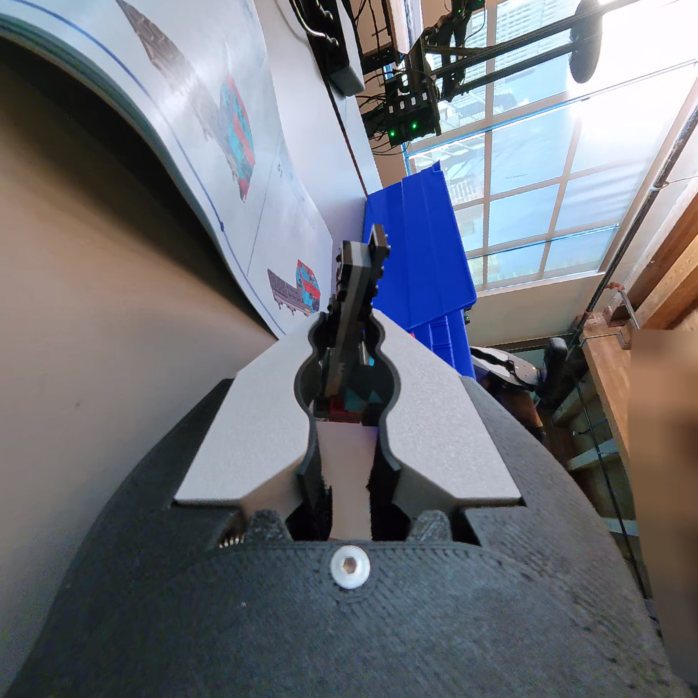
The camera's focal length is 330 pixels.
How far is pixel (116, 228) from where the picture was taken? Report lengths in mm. It's 90 millimeters away.
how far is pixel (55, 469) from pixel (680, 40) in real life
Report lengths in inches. They're about 142.9 inches apart.
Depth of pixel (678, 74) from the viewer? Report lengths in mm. It's 2278 millimeters away.
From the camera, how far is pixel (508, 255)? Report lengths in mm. It's about 3980 millimeters away.
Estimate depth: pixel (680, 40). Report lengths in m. The camera is 2.105 meters from pixel (680, 40).
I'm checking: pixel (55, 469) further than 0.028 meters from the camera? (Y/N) Y
